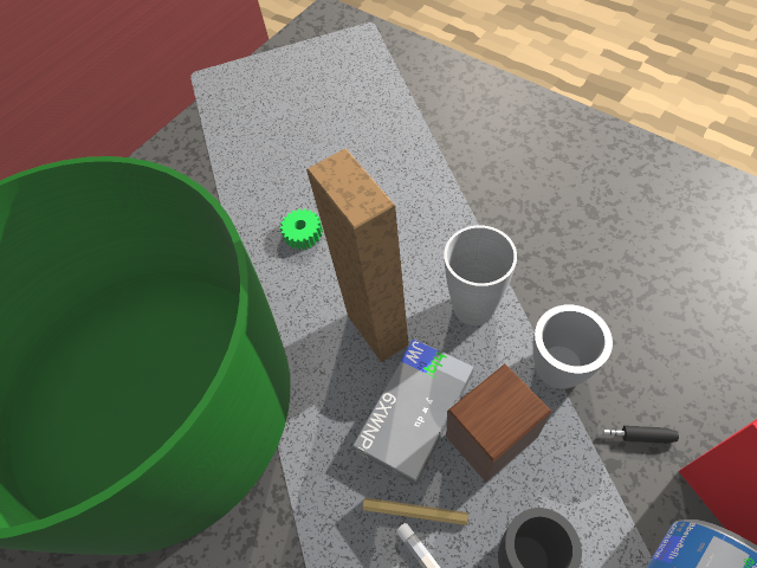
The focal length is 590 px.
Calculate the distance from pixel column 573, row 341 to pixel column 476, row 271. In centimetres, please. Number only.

8.7

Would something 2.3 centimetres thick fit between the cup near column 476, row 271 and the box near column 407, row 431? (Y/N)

Y

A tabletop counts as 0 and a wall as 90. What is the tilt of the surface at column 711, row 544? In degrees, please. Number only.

39

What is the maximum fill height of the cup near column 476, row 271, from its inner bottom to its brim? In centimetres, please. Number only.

7.0

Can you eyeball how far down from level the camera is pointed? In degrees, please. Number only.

60

